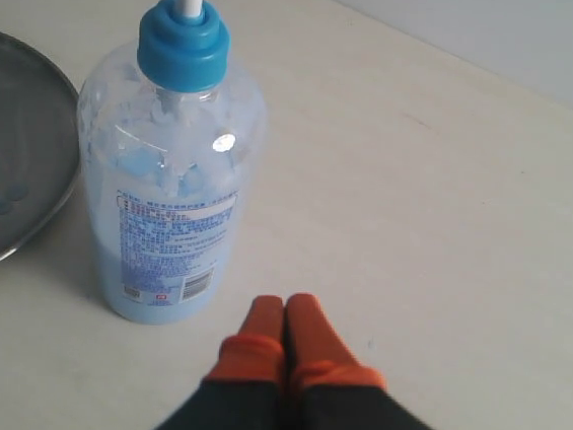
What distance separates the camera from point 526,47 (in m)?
0.57

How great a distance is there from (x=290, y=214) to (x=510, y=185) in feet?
0.78

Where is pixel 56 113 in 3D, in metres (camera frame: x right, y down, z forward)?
(-0.192, -0.085, 0.414)

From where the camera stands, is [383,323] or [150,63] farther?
[383,323]

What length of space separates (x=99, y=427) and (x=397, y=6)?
0.53 m

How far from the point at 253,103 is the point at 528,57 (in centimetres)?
47.6

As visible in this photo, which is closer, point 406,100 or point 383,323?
point 383,323

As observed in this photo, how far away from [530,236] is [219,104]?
0.37 metres

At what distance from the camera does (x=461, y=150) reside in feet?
1.70

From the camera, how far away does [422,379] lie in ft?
1.21

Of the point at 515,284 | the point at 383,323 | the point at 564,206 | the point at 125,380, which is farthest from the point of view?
the point at 564,206

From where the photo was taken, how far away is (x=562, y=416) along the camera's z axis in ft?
1.25

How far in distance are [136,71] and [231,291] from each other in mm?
203

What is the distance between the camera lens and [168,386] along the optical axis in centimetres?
32.4

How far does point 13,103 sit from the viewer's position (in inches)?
16.13

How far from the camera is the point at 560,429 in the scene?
375 millimetres

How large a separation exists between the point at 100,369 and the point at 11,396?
5.0 centimetres

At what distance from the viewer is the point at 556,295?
1.450ft

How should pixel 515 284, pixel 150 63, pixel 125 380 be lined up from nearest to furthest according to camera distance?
pixel 150 63 → pixel 125 380 → pixel 515 284

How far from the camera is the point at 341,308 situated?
1.260 feet

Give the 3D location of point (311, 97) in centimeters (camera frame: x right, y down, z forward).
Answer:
(2.6, -12.0, 50.7)

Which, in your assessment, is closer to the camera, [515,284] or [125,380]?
[125,380]

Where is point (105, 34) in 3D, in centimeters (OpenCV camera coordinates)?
(-17.6, -17.6, 48.3)
